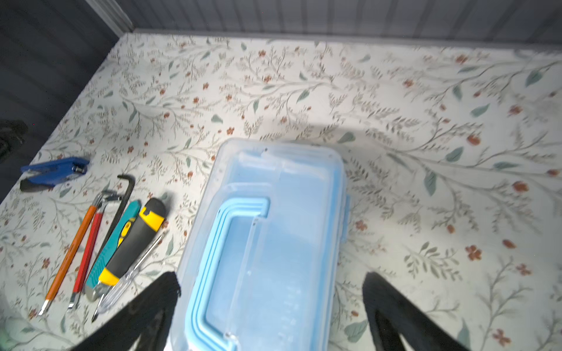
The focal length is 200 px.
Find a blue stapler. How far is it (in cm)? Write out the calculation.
Location: (55, 172)
Edges: (52, 161), (56, 184)
Size in pixels = √((56 − 52)² + (184 − 161)²) = 23 px
Actual size ≈ 4.9 cm
Distance from the camera = focal length × actual size ÷ size in pixels = 200 × 4.9 ÷ 23 = 42.6 cm
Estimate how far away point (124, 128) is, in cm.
46.5
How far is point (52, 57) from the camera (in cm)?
52.7
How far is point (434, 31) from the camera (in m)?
0.373
